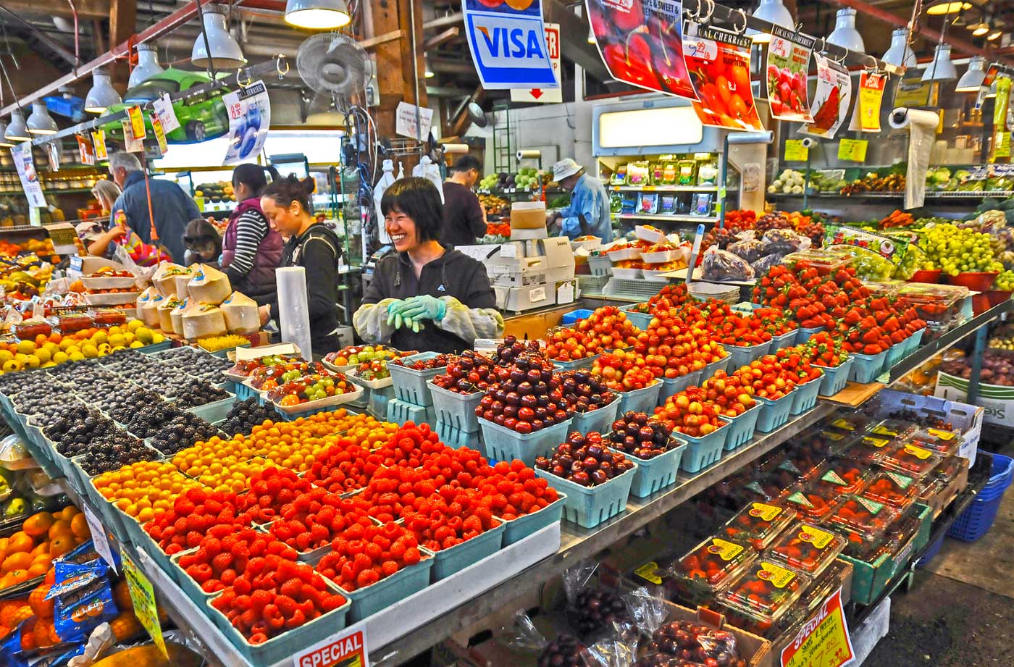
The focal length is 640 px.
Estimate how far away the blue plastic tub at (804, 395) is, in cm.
253.9
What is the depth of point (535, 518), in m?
1.524
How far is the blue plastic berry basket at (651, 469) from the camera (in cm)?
186.7
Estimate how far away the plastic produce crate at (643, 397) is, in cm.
229.9
